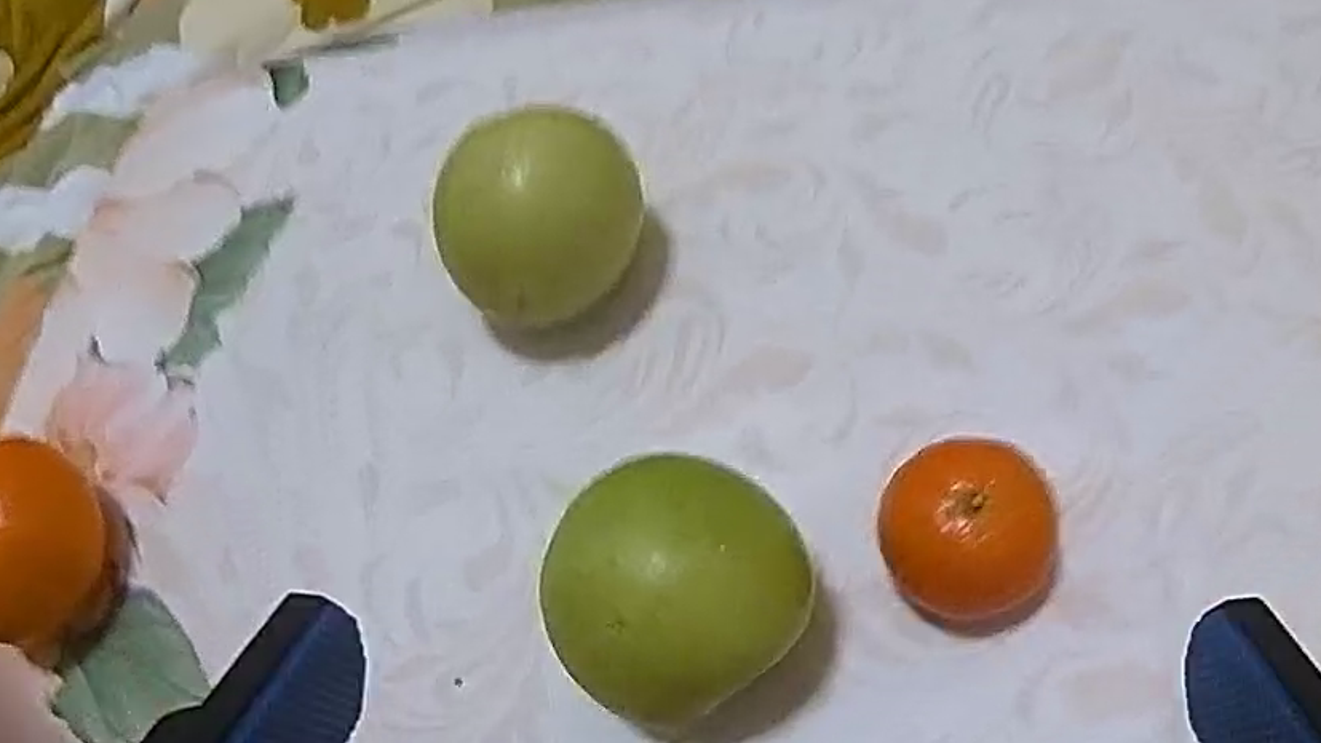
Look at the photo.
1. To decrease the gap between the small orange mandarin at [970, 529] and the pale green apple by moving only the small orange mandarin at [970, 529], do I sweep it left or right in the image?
left
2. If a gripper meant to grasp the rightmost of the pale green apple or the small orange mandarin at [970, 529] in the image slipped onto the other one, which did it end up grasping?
the pale green apple
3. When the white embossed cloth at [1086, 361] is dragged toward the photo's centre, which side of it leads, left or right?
left
